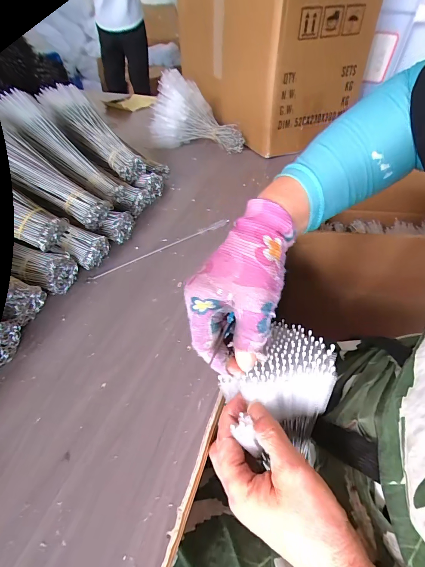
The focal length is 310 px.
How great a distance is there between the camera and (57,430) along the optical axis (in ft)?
0.879

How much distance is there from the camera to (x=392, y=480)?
21.7 cm

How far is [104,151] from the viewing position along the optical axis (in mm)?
537

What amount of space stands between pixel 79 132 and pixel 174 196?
0.207 meters

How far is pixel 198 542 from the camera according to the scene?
0.935 feet

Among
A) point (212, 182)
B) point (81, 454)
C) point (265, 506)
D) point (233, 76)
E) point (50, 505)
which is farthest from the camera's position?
point (233, 76)

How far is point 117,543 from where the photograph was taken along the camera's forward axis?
21.5 centimetres

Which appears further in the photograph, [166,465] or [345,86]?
[345,86]

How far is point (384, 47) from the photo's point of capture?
2.198 feet

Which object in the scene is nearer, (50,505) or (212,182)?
(50,505)

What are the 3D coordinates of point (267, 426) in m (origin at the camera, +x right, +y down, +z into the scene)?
(0.043, 0.111, 0.238)

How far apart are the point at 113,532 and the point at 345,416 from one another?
0.213 meters

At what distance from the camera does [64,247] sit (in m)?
0.409

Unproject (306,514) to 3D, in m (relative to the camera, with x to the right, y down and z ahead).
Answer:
(0.061, 0.148, 0.197)

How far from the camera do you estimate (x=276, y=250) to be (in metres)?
0.236

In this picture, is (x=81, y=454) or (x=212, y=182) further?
(x=212, y=182)

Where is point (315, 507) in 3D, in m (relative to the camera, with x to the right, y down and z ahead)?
(0.067, 0.145, 0.198)

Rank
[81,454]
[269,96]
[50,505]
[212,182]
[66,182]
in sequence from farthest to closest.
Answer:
[269,96] → [212,182] → [66,182] → [81,454] → [50,505]

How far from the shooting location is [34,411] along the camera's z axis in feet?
0.916

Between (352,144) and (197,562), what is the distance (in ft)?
1.265

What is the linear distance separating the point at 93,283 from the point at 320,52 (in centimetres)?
59.8

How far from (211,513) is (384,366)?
0.232 metres

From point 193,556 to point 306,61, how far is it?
772 mm
